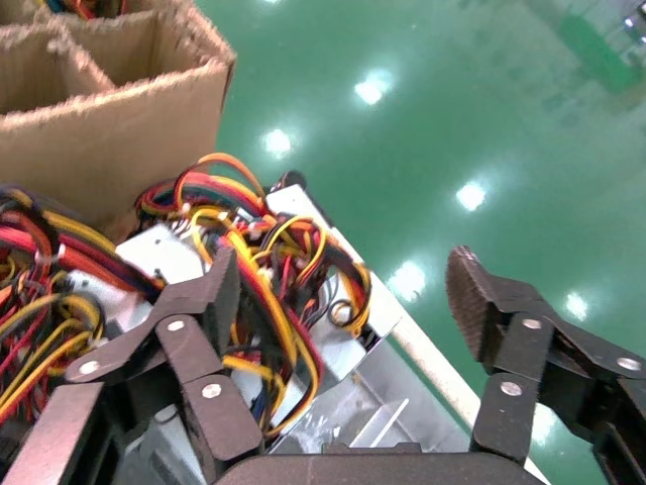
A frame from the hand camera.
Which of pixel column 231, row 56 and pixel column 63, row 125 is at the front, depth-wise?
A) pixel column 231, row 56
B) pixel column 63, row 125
B
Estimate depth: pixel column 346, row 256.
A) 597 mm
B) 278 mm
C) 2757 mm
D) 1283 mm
B
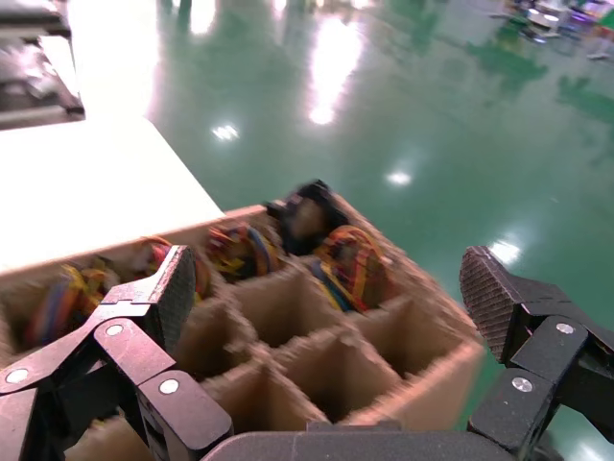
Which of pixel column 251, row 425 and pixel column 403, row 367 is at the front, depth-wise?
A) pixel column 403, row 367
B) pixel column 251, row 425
B
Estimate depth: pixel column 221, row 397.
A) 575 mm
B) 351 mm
B
